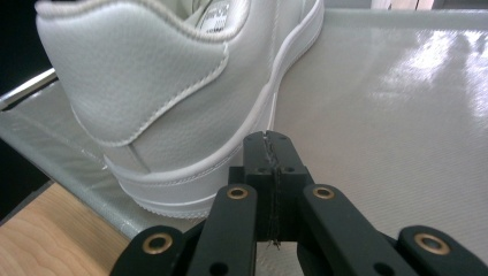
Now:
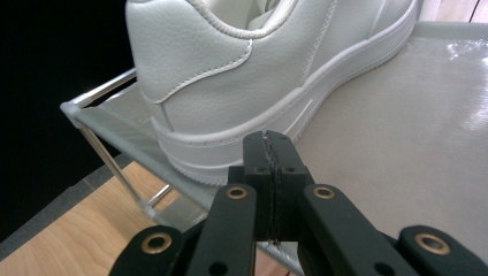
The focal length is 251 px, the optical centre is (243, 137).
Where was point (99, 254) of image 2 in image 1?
[43, 257]
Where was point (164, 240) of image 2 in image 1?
on the gripper
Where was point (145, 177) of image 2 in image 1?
hidden
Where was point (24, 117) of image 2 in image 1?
out of view
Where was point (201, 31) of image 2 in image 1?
moved
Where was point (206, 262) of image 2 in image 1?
on the gripper
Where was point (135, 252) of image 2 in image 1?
on the gripper
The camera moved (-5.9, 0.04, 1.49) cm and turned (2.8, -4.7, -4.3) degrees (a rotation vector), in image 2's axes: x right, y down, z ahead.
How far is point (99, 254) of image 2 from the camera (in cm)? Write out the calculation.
In image 1: (43, 257)
Lens distortion: small
Corrected for the turn = (43, 257) rotated by (-2.8, 4.7, 4.3) degrees = (62, 250)
Parallax in x = 62 - 99 = -37 px
Pixels from centre = 62 - 243 = -181 px
Depth = (focal length × move right - pixels from centre × move ahead) / parallax = (251 × (-5.9) - (-181) × 1.49) / (-37) = (-1480.9 - (-269.69)) / (-37) = -1211.21 / (-37) = 32.7 cm
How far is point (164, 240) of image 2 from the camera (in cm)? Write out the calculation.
In image 1: it moves with the camera, so can't triangulate
Depth ≈ 5.7 cm
